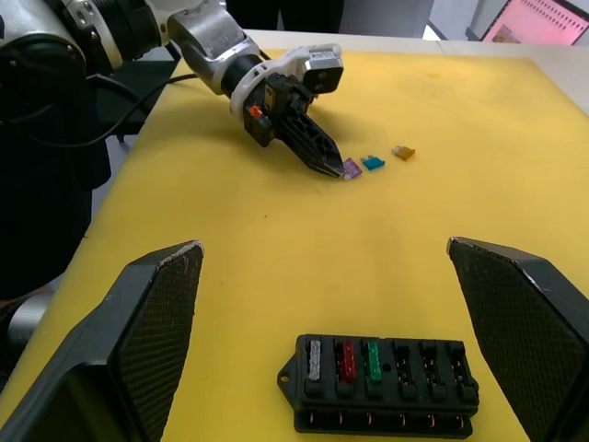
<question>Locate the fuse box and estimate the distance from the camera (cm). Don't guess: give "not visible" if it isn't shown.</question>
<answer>(381,385), 18 cm</answer>
